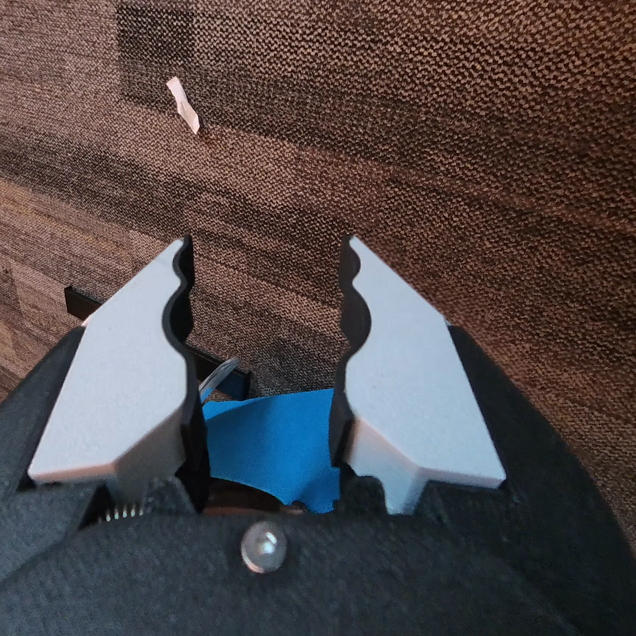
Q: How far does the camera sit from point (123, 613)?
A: 4 centimeters.
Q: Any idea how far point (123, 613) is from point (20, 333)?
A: 150 centimeters.
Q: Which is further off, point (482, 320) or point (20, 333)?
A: Point (20, 333).
